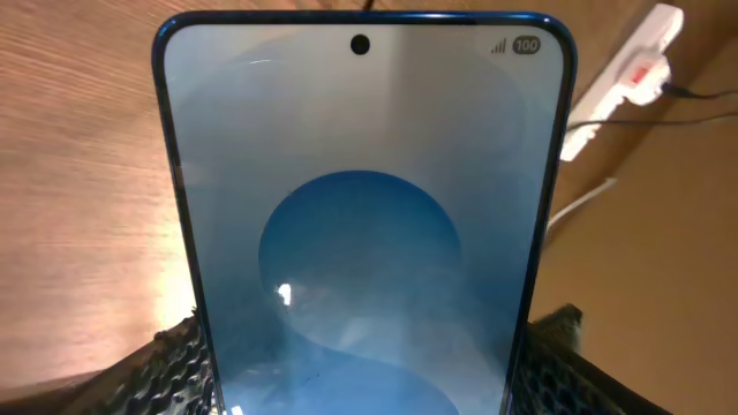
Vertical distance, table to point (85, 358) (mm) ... 0
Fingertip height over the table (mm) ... 173
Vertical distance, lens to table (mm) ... 207
